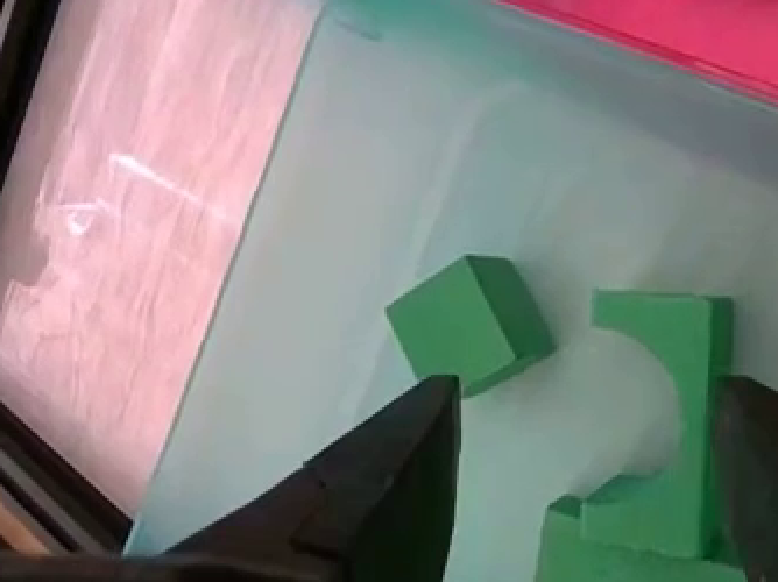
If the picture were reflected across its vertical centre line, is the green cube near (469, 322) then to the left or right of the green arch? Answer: right
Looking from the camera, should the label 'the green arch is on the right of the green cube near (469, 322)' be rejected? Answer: no
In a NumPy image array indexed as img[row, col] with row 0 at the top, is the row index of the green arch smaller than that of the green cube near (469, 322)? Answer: no
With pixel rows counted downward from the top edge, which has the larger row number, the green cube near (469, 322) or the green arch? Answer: the green arch
